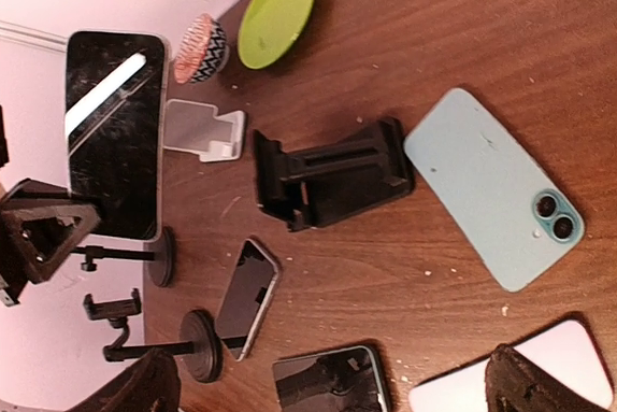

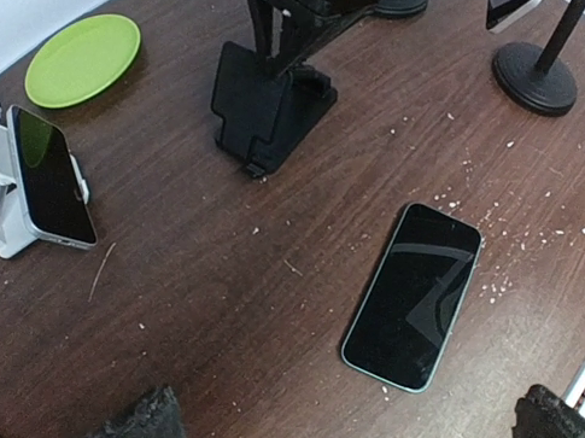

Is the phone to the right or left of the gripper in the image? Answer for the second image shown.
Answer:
right
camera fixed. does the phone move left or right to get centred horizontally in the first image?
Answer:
left
